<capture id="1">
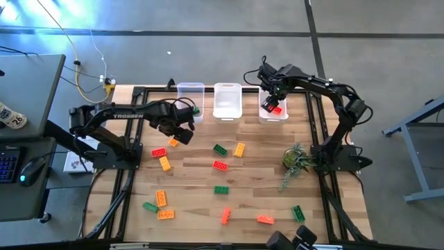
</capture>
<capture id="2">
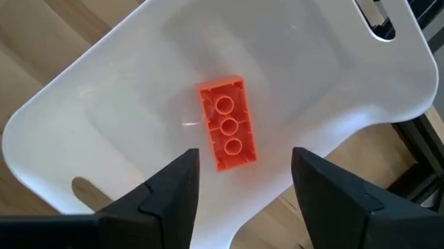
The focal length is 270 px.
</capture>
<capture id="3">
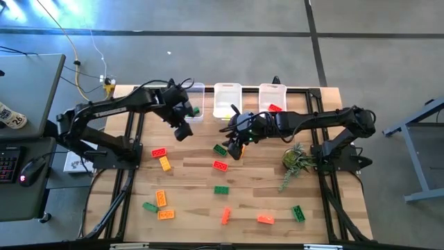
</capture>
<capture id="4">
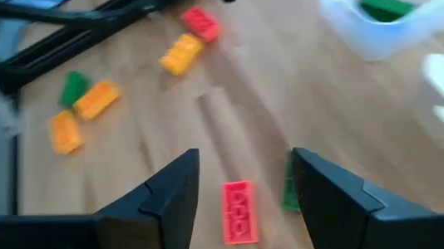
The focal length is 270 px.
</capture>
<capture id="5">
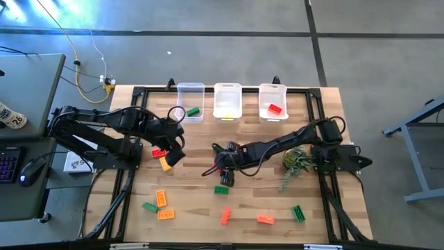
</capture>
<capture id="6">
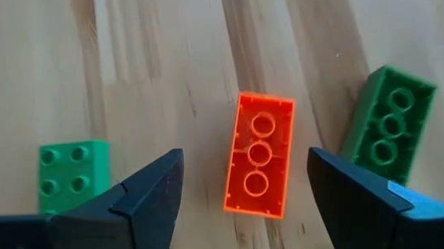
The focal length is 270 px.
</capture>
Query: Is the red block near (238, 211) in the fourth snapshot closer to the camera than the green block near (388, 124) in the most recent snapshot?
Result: No
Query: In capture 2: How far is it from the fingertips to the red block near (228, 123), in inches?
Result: 3.4
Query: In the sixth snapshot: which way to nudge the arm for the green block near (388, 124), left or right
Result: right
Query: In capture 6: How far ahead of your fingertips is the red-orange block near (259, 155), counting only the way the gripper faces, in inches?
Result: 1.4
